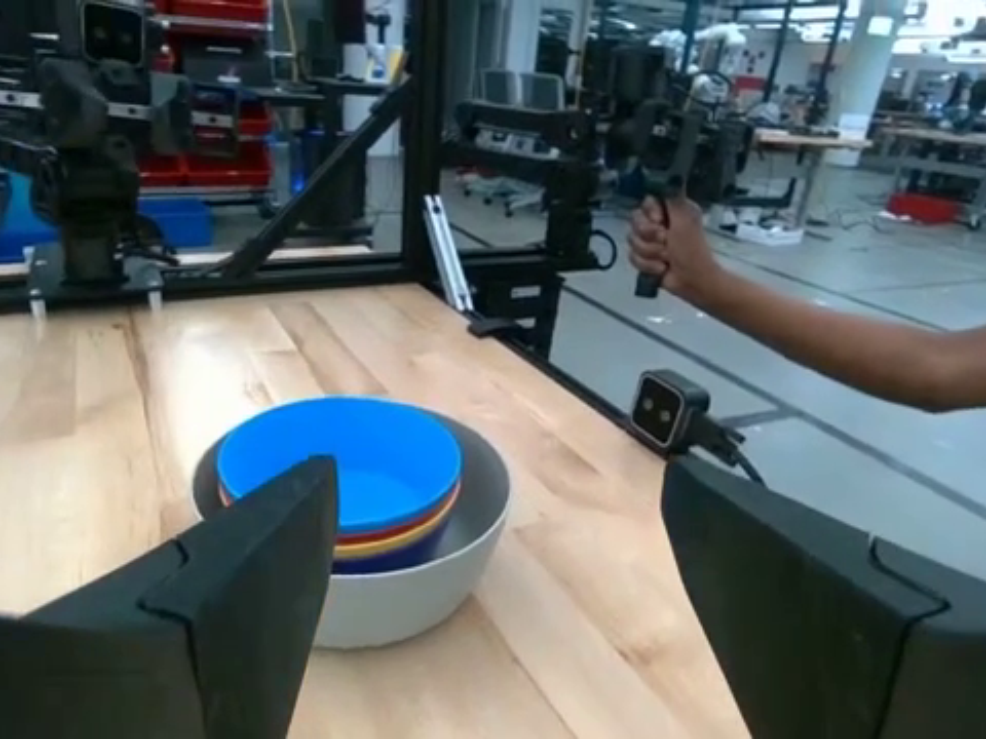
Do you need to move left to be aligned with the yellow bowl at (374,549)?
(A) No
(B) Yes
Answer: B
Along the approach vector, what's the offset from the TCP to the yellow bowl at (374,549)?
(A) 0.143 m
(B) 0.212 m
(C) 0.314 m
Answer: A
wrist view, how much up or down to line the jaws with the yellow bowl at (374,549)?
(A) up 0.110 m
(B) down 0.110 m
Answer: B
